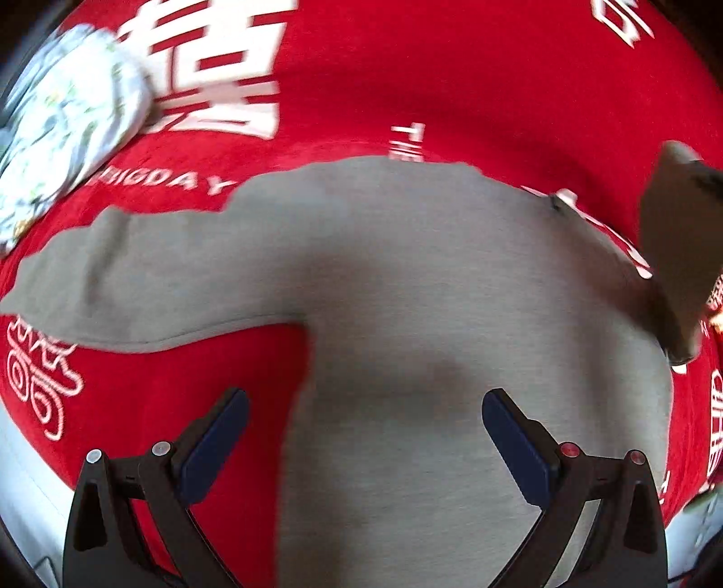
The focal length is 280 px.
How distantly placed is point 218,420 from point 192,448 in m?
0.017

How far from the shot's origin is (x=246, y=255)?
0.622ft

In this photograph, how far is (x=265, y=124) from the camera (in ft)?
1.007

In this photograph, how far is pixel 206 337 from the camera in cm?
16.0

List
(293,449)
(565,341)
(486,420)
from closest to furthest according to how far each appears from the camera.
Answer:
(486,420), (293,449), (565,341)

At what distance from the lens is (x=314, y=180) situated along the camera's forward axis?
0.696 feet

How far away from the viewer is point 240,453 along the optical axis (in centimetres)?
13.0

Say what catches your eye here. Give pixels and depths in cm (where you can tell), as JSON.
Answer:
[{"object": "red blanket", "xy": [452, 81], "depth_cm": 22.0}, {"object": "crumpled white patterned garment", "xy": [59, 131]}]

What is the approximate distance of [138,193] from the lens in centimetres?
20.3

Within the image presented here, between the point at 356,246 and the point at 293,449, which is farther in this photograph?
the point at 356,246

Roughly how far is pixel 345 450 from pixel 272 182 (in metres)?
0.207

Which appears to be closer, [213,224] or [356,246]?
[356,246]

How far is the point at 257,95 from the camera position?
27.2cm

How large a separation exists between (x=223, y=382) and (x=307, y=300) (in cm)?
7.3

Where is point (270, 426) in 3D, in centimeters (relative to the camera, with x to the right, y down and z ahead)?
(-5.2, 6.5, 13.7)

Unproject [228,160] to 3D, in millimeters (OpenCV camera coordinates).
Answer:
(-157, -171, 262)

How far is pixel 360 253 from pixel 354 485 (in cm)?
14.0

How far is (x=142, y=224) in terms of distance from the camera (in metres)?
0.188
